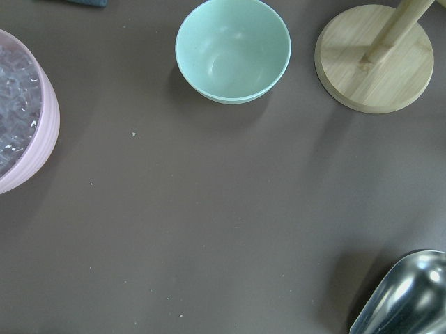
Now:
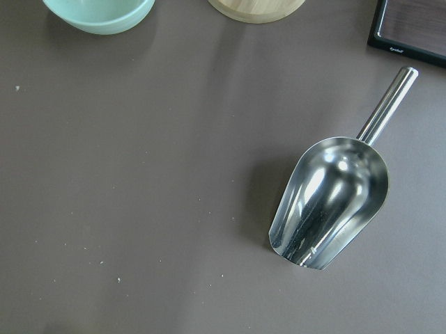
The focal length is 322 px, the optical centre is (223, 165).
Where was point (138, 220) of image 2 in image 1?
[221, 283]
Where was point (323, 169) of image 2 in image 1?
[413, 274]
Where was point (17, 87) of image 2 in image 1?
[133, 133]
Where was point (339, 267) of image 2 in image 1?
out of view
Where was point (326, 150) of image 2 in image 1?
[420, 258]
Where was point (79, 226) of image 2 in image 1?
[166, 276]
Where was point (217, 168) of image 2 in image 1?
[305, 247]
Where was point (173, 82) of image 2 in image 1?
[276, 155]
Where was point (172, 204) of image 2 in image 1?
[256, 274]
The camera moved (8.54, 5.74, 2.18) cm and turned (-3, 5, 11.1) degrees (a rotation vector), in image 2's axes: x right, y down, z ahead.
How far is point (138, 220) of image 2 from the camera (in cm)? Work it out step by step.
Same point in image 1: (221, 283)
Lens distortion: small
Corrected for the turn = (221, 283) rotated by (3, -5, -11.1) degrees = (214, 265)
Parallax in x = 214 - 138 = 76 px
Pixels from centre = 214 - 223 = -9 px
Depth = (focal length * move right - pixels from centre * move ahead) / parallax = (322 * 8.54 - (-9) * 2.18) / 76 = (2749.88 - (-19.62)) / 76 = 2769.5 / 76 = 36.4 cm
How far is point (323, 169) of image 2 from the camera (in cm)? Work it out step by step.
Same point in image 1: (413, 274)
Lens distortion: small
Corrected for the turn = (413, 274) rotated by (3, -5, -11.1) degrees = (389, 218)
Parallax in x = 389 - 323 = 66 px
Pixels from centre = 389 - 223 = 166 px
Depth = (focal length * move right - pixels from centre * move ahead) / parallax = (322 * 8.54 - 166 * 2.18) / 66 = (2749.88 - 361.88) / 66 = 2388 / 66 = 36.2 cm
